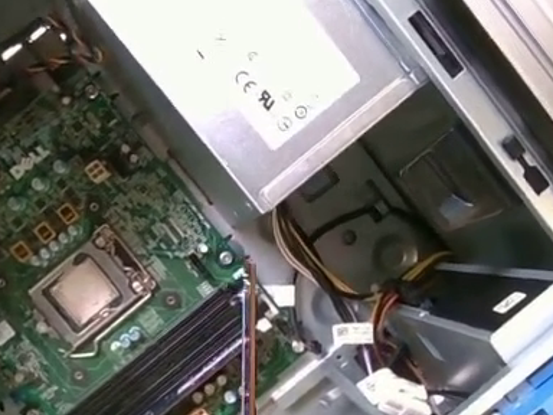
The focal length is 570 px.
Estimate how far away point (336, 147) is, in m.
0.213
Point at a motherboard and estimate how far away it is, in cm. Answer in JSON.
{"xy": [32, 322], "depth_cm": 35.6}
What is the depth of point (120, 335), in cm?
35.8
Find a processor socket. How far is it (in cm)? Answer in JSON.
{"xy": [102, 284], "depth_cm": 35.1}
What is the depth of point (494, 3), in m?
0.195
